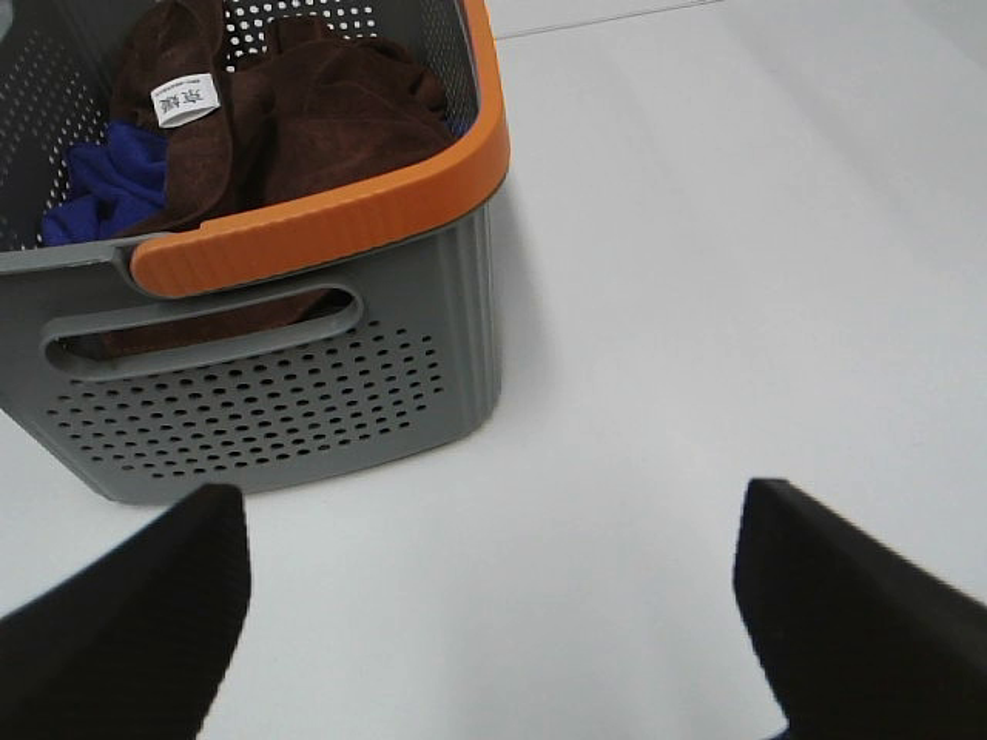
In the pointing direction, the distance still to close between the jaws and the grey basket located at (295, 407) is 21.5 cm.
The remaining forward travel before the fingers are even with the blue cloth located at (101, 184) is 36.0 cm.
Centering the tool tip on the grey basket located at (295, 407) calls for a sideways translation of 8.7 cm left.
